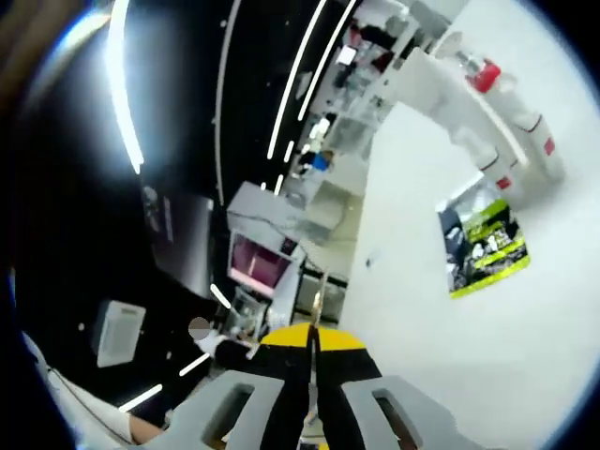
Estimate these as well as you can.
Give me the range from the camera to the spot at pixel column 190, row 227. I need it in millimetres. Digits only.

548

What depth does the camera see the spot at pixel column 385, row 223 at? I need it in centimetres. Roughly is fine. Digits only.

46

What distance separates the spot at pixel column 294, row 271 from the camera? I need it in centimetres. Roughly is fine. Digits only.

63

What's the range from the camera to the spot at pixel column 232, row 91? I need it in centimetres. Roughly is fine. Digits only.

250

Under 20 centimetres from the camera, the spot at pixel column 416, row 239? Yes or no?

No.

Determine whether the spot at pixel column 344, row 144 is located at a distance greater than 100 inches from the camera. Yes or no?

No.

